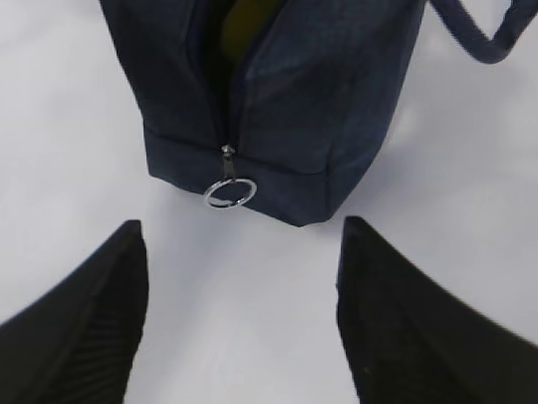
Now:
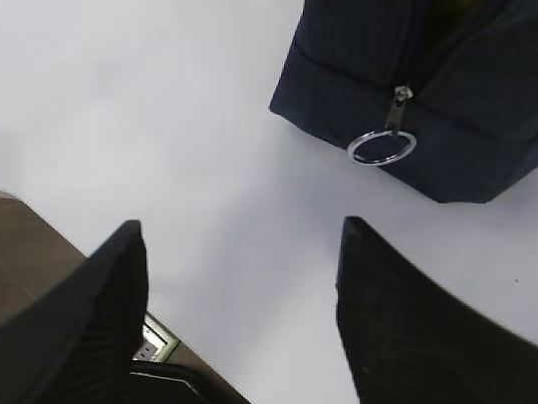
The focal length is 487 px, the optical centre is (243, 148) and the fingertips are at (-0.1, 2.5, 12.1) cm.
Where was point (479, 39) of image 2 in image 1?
[250, 109]
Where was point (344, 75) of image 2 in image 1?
[184, 143]
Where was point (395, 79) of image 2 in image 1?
[218, 142]
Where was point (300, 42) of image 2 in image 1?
[146, 124]
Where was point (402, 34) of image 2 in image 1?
[207, 111]
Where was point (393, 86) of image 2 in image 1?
[219, 146]
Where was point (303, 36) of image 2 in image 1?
[146, 120]
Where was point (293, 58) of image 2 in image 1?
[147, 135]
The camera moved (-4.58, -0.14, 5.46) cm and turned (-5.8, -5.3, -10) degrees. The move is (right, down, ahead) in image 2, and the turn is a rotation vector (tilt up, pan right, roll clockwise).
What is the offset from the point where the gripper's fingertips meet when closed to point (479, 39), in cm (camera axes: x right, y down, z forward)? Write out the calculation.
Same point in image 1: (250, 109)
Lens distortion: small
Without the rotation = (250, 109) rotated by (5.8, 5.3, 10) degrees = (307, 64)
Shift in x = 307 − 479 = -172 px
Pixels from centre = 307 − 243 = 64 px
Depth = (focal length × move right − pixels from centre × move ahead) / shift = (487 × (-4.58) − 64 × 5.46) / (-172) = (-2230.46 − 349.44) / (-172) = -2579.9 / (-172) = 15.0 cm
Right of the camera = (x − centre x) × depth / focal length = (479 − 243) × 15.0 / 487 = 7.3 cm
Down from the camera = (y − centre y) × depth / focal length = (39 − 148) × 15.0 / 487 = -3.4 cm
Offset = (right, down, depth) − fingertips = (7.3, -3.4, 15.0) − (-0.1, 2.5, 12.1) = (7.4, -5.9, 2.9) cm
Would closing now pinch that exact spot? no
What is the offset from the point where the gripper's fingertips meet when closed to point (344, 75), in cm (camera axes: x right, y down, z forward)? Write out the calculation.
Same point in image 1: (184, 143)
Lens distortion: small
Without the rotation = (184, 143) rotated by (5.8, 5.3, 10) degrees = (235, 88)
Shift in x = 235 − 344 = -109 px
Pixels from centre = 235 − 243 = -8 px
Depth = (focal length × move right − pixels from centre × move ahead) / shift = (487 × (-4.58) − (-8) × 5.46) / (-109) = (-2230.46 − (-43.68)) / (-109) = -2186.78 / (-109) = 20.1 cm
Right of the camera = (x − centre x) × depth / focal length = (344 − 243) × 20.1 / 487 = 4.2 cm
Down from the camera = (y − centre y) × depth / focal length = (75 − 148) × 20.1 / 487 = -3.0 cm
Offset = (right, down, depth) − fingertips = (4.2, -3.0, 20.1) − (-0.1, 2.5, 12.1) = (4.3, -5.5, 8.0) cm
Would closing now pinch that exact spot? no
